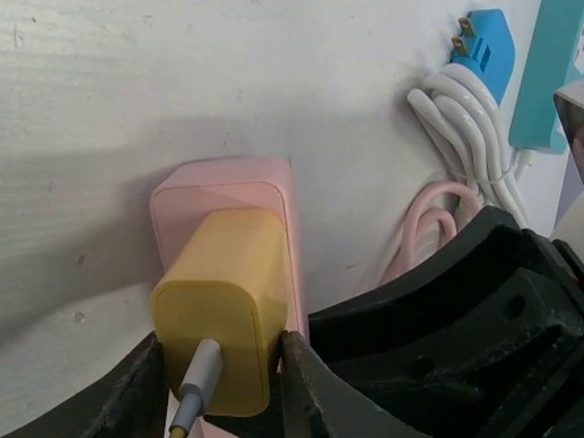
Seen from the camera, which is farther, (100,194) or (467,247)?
(467,247)

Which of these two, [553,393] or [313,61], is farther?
[313,61]

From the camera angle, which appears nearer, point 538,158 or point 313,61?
point 313,61

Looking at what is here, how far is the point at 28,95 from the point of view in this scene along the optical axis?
136 mm

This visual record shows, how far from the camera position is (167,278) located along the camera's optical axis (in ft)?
0.40

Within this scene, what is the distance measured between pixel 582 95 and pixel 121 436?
15.4cm

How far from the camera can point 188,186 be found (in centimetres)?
15.5

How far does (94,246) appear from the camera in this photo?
0.16 metres

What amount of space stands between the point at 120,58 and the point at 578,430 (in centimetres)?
17.2

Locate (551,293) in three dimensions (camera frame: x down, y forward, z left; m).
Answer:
(0.022, 0.152, -0.075)

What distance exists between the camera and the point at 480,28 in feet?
1.02

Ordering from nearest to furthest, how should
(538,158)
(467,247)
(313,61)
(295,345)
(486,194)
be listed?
(295,345) < (467,247) < (313,61) < (486,194) < (538,158)

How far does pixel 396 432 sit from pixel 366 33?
0.21 m

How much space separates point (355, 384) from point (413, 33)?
0.19 meters

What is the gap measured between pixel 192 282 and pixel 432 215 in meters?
0.24

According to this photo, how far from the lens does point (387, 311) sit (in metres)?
0.20

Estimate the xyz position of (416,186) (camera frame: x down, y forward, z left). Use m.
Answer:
(-0.019, 0.315, -0.074)

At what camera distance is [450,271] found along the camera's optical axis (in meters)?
0.19

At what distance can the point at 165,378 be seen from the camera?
0.13 meters

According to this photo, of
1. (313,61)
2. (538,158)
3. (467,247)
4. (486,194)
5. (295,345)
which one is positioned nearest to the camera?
(295,345)

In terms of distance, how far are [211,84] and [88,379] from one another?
0.363ft

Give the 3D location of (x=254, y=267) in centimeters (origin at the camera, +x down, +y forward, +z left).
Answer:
(1.2, 12.8, 1.0)

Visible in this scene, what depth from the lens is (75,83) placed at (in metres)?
0.15
